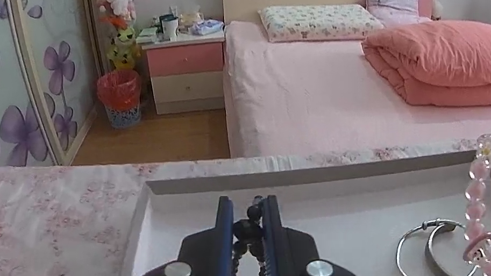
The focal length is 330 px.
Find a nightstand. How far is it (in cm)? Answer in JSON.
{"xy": [184, 67], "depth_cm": 182.7}
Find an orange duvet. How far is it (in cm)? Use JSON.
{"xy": [438, 62], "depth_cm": 96.2}
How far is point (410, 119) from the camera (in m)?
0.99
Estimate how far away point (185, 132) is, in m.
1.78
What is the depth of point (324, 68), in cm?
135.4
